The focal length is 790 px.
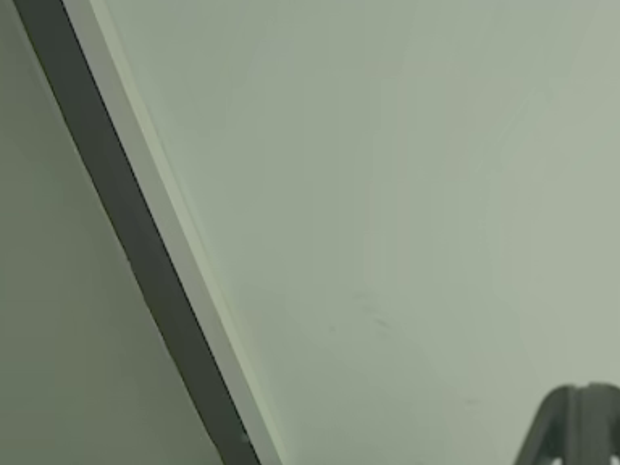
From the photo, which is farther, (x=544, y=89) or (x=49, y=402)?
(x=49, y=402)

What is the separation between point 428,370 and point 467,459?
0.352 ft

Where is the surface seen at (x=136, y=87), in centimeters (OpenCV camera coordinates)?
(-12.1, -10.6, 68.7)

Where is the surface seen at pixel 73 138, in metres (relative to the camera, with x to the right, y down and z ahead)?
(-0.177, -0.071, 0.731)

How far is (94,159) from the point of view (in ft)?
2.404

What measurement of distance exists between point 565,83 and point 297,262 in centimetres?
27.0

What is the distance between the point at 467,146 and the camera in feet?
2.027

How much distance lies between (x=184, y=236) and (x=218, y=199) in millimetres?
49

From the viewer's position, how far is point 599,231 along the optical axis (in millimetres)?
606

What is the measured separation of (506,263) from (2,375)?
15.62 inches

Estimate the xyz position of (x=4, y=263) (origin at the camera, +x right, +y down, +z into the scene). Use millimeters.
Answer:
(-223, 28, 698)

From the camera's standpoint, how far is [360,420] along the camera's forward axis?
75.5cm

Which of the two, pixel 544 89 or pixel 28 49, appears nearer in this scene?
pixel 544 89

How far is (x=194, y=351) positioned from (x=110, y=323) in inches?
2.89

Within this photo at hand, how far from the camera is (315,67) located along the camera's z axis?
2.081 ft

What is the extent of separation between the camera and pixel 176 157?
2.299 ft

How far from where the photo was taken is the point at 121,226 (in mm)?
753

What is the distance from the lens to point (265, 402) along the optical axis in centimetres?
77.9

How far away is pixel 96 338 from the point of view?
0.767 metres

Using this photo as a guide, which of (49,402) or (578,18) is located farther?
(49,402)

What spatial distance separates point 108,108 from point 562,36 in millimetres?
355
